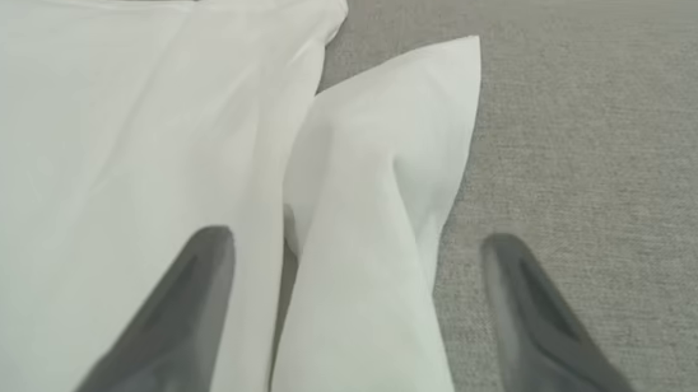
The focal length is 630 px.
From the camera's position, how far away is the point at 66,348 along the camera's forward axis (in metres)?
0.166

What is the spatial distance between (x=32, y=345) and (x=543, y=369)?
0.140 metres

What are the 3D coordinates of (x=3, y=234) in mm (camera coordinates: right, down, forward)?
(-110, 13, 197)

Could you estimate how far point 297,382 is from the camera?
0.444ft

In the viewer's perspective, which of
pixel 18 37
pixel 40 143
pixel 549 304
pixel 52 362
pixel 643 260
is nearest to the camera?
pixel 549 304

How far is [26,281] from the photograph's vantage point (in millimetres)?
183

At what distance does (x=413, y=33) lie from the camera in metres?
0.305

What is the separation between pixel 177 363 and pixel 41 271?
12.5 cm

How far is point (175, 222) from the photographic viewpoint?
0.658 feet

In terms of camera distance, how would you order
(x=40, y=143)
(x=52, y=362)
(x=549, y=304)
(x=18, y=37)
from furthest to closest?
(x=18, y=37) → (x=40, y=143) → (x=52, y=362) → (x=549, y=304)

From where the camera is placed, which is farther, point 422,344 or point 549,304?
point 422,344

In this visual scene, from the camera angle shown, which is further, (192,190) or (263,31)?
(263,31)

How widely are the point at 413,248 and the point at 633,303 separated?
0.252 feet

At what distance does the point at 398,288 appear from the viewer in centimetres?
13.8

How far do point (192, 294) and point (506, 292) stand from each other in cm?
4.6

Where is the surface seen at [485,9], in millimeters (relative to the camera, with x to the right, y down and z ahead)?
(72, -98, 331)

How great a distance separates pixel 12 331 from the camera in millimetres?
170

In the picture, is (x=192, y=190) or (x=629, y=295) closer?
(x=629, y=295)

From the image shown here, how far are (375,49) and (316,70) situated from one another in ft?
0.156

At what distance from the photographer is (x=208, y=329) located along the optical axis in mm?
91

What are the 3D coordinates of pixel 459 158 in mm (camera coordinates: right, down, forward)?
(36, -12, 208)

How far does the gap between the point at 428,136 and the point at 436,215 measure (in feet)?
0.082

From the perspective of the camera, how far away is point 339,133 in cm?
16.3
